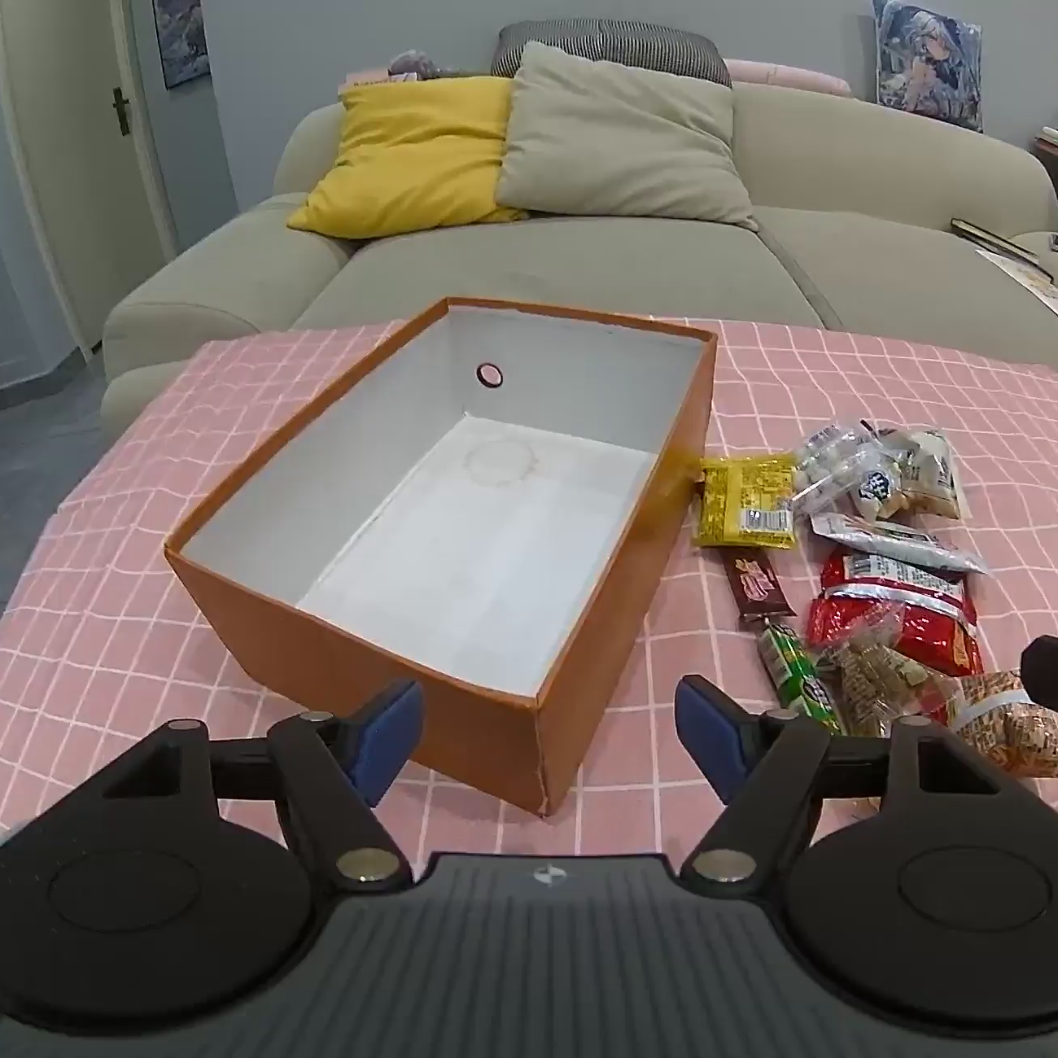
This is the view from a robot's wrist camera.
Question: Between the pink checked cloth at 99,652 and the yellow cushion at 421,148, what's closest to the camera?
Answer: The pink checked cloth

Question: Determine the physical width of the yellow snack packet at 746,494.
Answer: About 5.8 cm

